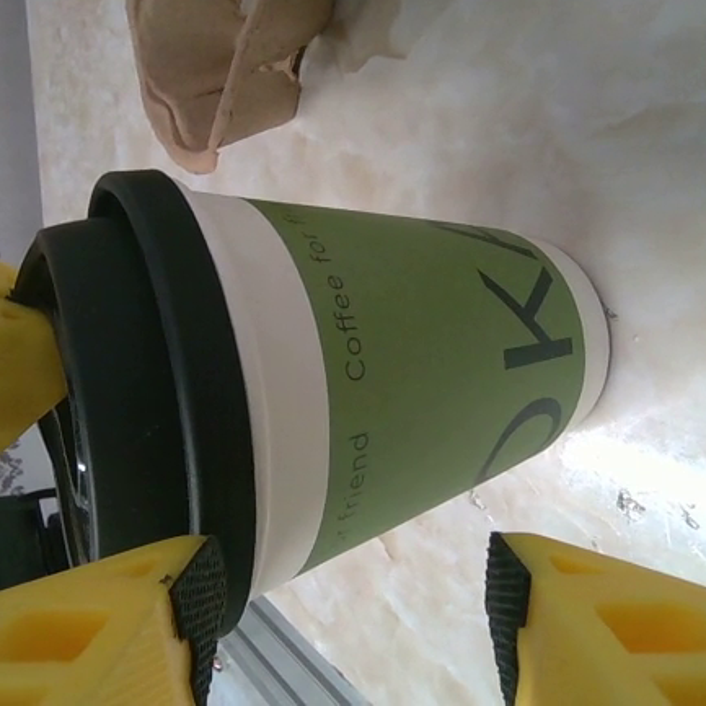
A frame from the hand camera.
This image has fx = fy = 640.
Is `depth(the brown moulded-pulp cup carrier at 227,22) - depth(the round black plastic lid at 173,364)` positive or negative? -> positive
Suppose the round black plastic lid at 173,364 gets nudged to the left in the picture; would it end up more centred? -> no
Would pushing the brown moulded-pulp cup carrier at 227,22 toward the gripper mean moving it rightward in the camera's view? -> yes
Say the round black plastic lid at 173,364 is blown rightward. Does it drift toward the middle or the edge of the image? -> the middle
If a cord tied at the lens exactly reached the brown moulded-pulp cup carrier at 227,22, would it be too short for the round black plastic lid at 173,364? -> no
